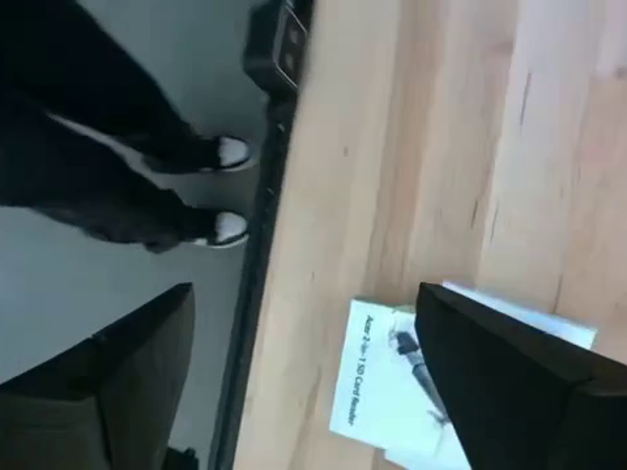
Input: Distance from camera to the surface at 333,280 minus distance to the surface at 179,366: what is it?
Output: 224 millimeters
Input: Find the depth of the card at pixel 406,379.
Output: 276 millimeters
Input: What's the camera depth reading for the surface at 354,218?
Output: 308 millimeters
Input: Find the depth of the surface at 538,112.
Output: 279 millimeters
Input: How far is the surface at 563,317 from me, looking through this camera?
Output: 268 millimeters
